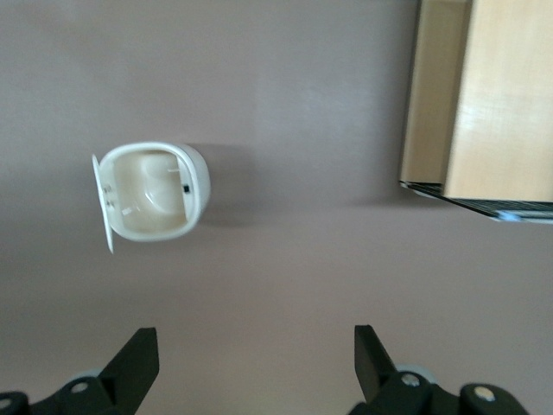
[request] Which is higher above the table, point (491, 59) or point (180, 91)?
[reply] It's point (491, 59).
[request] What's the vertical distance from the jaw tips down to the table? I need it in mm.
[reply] The tips are 436 mm up.
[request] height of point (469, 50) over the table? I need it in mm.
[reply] Its height is 155 mm.
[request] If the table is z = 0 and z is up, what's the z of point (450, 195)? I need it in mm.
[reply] It's 157 mm up.
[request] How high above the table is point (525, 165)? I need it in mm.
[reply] It's 155 mm up.
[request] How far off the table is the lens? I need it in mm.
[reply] It's 576 mm up.
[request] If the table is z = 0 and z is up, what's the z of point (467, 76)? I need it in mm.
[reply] It's 155 mm up.
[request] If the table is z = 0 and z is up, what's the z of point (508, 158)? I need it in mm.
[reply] It's 156 mm up.
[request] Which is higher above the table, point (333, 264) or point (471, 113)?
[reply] Point (471, 113) is higher.
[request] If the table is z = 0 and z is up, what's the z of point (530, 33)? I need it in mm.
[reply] It's 156 mm up.
